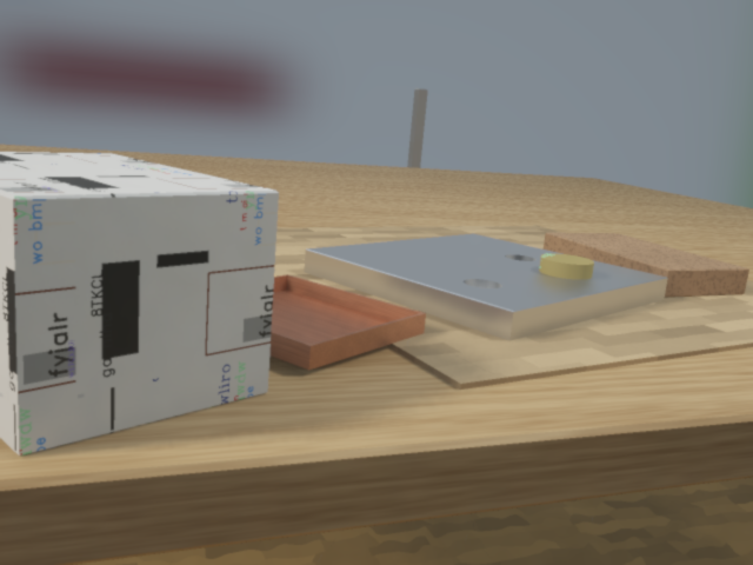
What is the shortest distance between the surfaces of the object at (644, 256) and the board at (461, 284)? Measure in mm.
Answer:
6
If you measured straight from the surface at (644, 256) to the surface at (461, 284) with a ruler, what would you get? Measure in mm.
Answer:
178
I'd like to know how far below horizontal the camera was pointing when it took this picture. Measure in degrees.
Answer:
13
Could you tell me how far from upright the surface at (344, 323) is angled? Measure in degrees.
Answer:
90
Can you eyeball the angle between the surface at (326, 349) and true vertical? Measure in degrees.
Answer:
1
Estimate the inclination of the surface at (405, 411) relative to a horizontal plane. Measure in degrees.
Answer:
0
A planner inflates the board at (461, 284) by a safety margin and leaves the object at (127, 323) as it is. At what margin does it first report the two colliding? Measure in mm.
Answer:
128
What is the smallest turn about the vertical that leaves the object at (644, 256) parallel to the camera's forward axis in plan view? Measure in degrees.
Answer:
25
